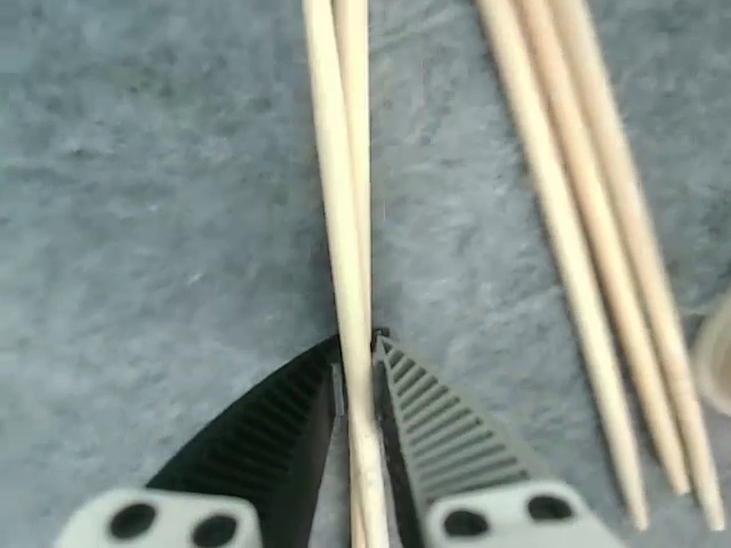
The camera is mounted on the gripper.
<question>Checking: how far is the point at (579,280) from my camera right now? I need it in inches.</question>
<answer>4.6 inches</answer>
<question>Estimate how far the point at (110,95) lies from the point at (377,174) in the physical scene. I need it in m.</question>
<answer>0.057 metres</answer>
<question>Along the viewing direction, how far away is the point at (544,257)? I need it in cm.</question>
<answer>11.8 centimetres</answer>
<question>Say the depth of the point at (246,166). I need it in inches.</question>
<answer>4.3 inches</answer>
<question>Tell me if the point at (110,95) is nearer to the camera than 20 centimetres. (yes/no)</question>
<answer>Yes</answer>
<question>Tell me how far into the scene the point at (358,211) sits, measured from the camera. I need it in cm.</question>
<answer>11.3 centimetres</answer>
